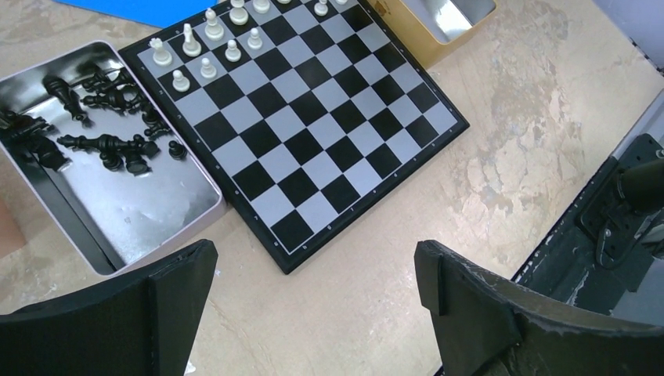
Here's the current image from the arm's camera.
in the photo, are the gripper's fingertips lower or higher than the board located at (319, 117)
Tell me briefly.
In the photo, the gripper's fingertips appear lower than the board located at (319, 117).

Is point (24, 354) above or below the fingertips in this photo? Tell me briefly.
Point (24, 354) appears below the fingertips in the photo.

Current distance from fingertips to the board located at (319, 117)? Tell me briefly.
Roughly 24.3 centimeters.

